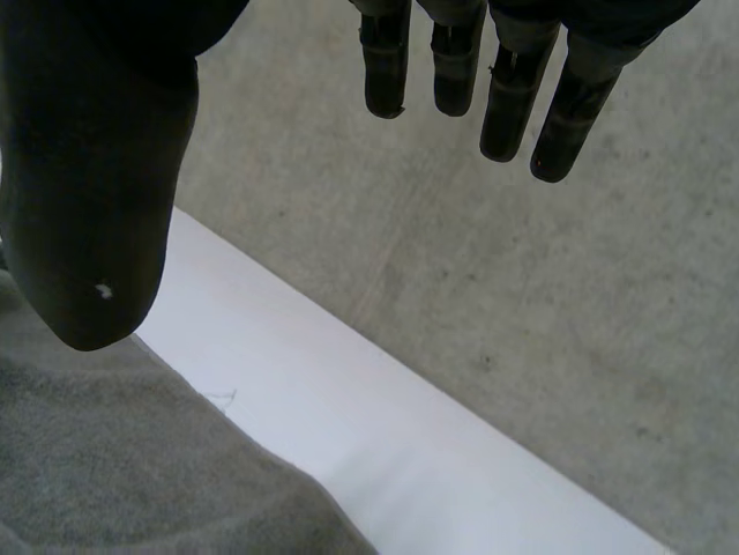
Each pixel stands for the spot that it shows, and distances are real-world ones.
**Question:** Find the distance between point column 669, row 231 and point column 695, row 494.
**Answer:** Approximately 31.1 cm

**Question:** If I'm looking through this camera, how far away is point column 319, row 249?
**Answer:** Approximately 76.0 cm

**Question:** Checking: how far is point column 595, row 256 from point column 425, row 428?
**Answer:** Approximately 30.7 cm

